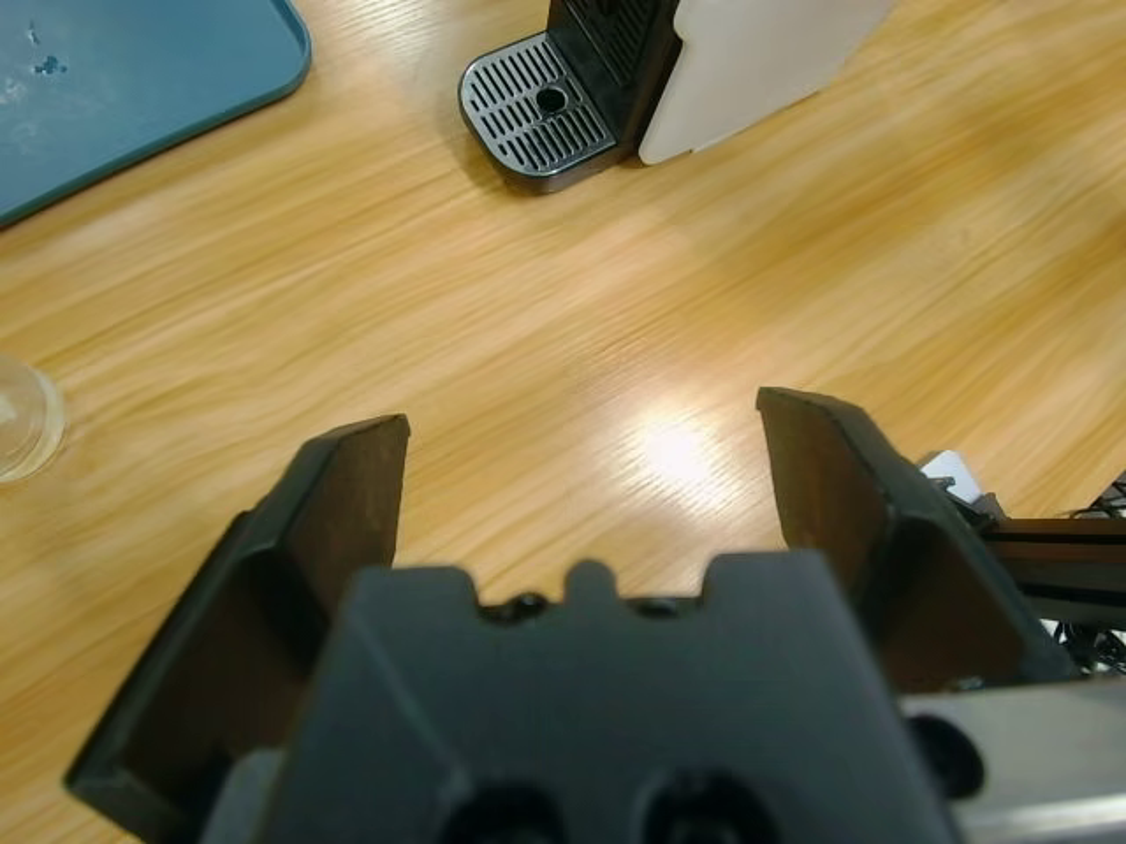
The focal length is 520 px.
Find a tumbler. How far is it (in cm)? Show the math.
Location: (21, 422)
Endpoints: (32, 368), (32, 473)
Size in pixels = 473 - 368 = 105 px
Actual size ~ 5.6 cm
Distance = focal length * actual size / size in pixels = 520 * 5.6 / 105 = 27.7 cm
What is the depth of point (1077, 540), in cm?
26.6
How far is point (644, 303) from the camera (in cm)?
34.3
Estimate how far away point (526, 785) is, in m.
0.042
